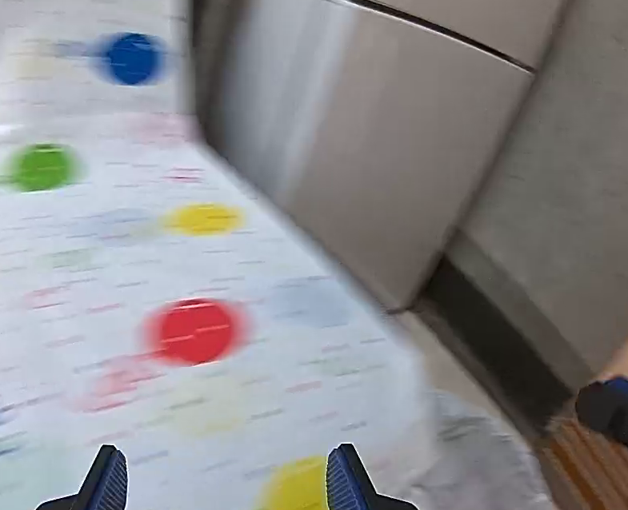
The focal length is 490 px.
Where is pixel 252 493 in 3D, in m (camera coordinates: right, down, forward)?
(-0.022, 0.093, 0.176)

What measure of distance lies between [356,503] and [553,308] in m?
0.998

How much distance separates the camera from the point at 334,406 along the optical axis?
0.222 metres

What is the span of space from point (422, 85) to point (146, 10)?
0.391 m

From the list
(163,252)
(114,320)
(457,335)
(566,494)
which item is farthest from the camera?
(457,335)

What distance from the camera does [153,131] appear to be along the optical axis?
0.377 m

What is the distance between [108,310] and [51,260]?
2.14 inches

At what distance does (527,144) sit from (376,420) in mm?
879

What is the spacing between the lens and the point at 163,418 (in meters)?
0.188

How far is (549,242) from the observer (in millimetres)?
941

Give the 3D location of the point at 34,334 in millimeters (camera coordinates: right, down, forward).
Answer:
(-130, 34, 200)

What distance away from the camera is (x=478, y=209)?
3.433 ft

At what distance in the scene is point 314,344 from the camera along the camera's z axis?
0.815ft

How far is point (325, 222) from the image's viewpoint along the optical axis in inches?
27.24

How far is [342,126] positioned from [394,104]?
8.8 cm

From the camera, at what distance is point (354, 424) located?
0.219 meters

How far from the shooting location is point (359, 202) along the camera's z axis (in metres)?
0.717

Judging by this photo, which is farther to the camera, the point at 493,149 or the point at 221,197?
the point at 493,149

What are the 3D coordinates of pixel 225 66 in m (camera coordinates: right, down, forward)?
(-0.113, -0.265, 0.645)

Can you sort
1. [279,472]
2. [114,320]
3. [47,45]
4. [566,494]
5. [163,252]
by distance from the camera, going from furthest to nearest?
1. [566,494]
2. [47,45]
3. [163,252]
4. [114,320]
5. [279,472]

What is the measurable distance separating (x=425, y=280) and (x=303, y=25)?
2.476 feet

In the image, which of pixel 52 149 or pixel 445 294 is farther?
pixel 445 294

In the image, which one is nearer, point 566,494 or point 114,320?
point 114,320
